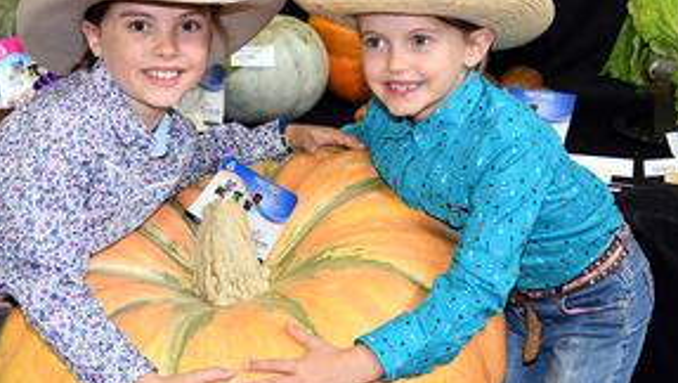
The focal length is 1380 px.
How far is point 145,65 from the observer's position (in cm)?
212

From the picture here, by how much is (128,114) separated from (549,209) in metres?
0.68

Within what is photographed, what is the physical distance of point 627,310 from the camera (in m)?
2.37

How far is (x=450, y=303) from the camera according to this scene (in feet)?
6.59

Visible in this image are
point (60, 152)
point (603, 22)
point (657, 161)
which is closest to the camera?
point (60, 152)

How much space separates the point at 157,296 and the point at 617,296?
2.56 ft

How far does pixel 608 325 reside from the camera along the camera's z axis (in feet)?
7.78

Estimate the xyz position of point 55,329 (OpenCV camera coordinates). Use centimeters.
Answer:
(-40, 20, 195)

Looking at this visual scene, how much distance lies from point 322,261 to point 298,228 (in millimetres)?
149

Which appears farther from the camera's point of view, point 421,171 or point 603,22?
point 603,22

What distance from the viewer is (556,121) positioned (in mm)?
3005

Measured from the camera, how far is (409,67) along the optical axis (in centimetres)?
214

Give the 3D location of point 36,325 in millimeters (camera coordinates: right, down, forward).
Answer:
(-436, 193, 1967)

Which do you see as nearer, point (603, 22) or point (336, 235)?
point (336, 235)

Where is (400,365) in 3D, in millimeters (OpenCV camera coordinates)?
(86, 246, 1973)

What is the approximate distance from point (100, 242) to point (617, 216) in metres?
0.87

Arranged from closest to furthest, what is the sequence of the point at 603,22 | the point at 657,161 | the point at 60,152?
the point at 60,152
the point at 657,161
the point at 603,22

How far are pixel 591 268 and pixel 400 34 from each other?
53 cm

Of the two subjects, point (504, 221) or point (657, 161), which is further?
point (657, 161)

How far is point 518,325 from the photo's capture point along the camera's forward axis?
256cm

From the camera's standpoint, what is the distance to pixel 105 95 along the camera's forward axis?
2.10 metres

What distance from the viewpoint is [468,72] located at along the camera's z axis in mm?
2233

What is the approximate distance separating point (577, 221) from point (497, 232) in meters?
0.26
